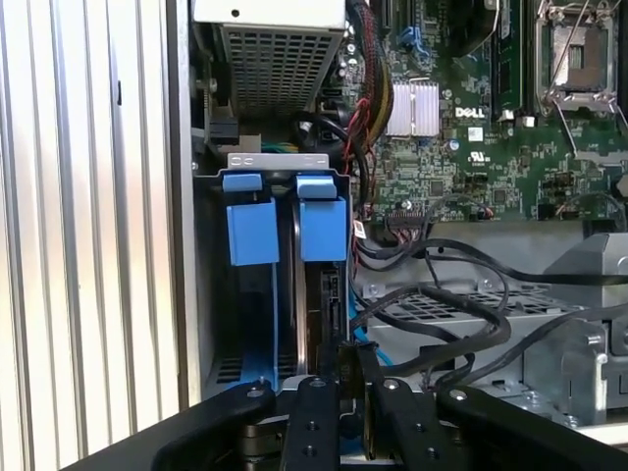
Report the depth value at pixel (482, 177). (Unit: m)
0.324 m
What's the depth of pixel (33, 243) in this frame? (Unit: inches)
11.4 in
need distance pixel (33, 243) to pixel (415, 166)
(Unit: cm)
30.4 cm
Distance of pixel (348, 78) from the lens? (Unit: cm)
30.8 cm
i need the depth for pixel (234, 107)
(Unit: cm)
21.6 cm
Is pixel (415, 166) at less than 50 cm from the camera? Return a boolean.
True
